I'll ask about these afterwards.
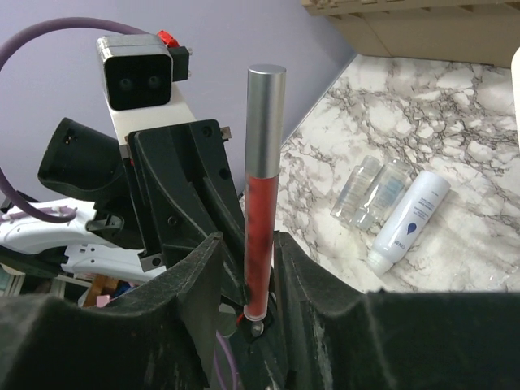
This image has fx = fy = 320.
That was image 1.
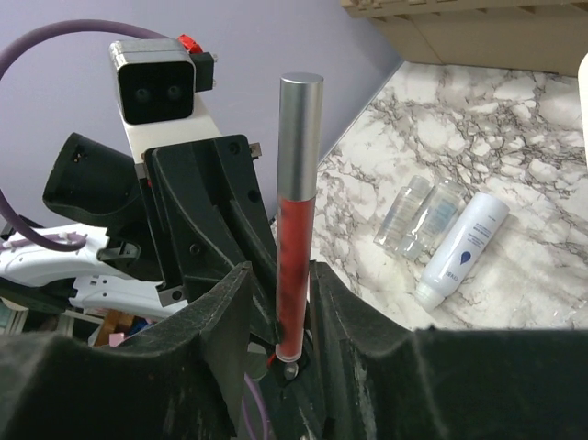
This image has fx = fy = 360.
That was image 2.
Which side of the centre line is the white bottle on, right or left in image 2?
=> right
